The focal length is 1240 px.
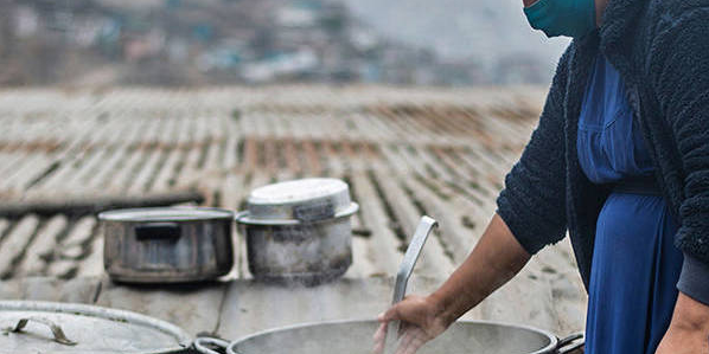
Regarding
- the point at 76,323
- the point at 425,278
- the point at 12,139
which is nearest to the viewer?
the point at 76,323

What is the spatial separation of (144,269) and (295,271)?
0.53 metres

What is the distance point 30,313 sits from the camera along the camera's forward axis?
12.0ft

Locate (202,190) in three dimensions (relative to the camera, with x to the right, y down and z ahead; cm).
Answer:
(-74, 6, 601)

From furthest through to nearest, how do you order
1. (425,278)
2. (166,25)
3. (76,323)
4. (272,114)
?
(166,25) > (272,114) > (425,278) > (76,323)

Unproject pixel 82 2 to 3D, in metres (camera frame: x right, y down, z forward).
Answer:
(-11.43, -7.31, 52.26)

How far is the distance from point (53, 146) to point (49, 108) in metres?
2.81

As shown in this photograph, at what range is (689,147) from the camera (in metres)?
2.43

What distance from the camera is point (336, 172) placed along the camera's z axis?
674cm

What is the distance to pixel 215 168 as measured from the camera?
6809mm

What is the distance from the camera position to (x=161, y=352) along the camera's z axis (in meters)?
3.35

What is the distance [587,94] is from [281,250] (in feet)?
5.57

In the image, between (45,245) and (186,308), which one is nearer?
(186,308)

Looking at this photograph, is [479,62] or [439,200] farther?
[479,62]

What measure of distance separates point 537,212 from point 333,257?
1.37 m

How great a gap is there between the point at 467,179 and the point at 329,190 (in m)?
2.34

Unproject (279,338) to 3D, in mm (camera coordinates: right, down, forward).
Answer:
(-225, 481, 3683)

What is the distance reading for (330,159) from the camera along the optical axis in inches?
284

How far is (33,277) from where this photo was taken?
14.9ft

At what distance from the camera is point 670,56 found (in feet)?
8.12

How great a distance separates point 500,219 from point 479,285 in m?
0.20

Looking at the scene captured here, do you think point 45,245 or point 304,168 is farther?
point 304,168

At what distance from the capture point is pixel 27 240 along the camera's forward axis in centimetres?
513
